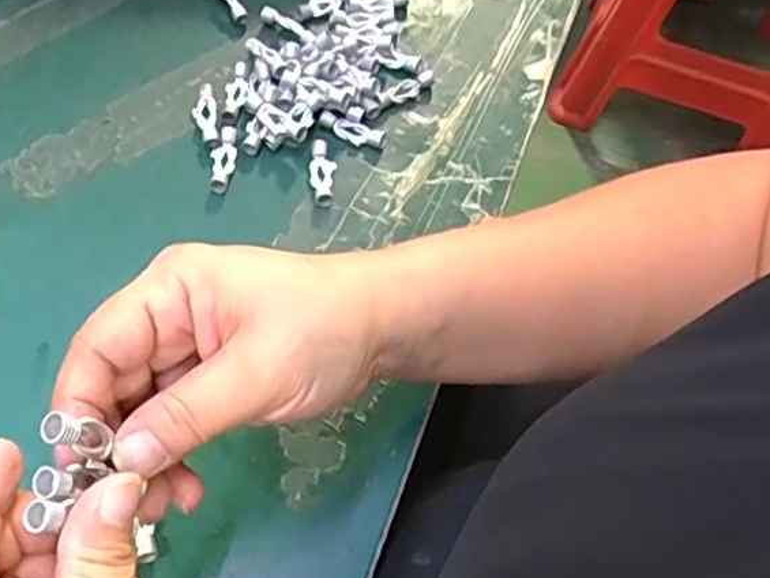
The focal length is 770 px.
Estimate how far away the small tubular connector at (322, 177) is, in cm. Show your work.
Opposite edges: (325, 140), (317, 205)
Real size ~ 3.3 cm
Apparent size = sqrt((325 - 317)**2 + (205 - 140)**2) = 65 px
Distance = focal length * real size / apparent size = 770 * 3.3 / 65 = 39.1 cm
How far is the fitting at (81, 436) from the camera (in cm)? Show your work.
Opposite edges: (39, 426), (114, 443)
Real size ~ 2.2 cm
Apparent size = sqrt((114 - 39)**2 + (443 - 426)**2) = 77 px
Distance = focal length * real size / apparent size = 770 * 2.2 / 77 = 22.0 cm
